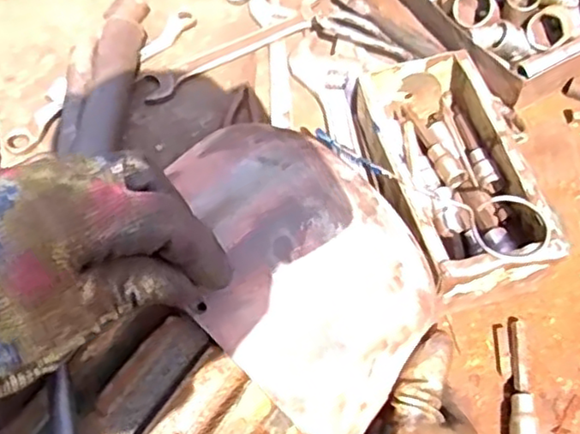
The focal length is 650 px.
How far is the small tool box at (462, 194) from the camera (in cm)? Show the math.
Opposite edges: (395, 65), (519, 288)
Physical span ≈ 21.5 cm
Span in the image = sqrt((519 - 395)^2 + (288 - 65)^2) = 255 px
Depth = focal length * physical span / span in the image = 650 * 21.5 / 255 = 54.8 cm
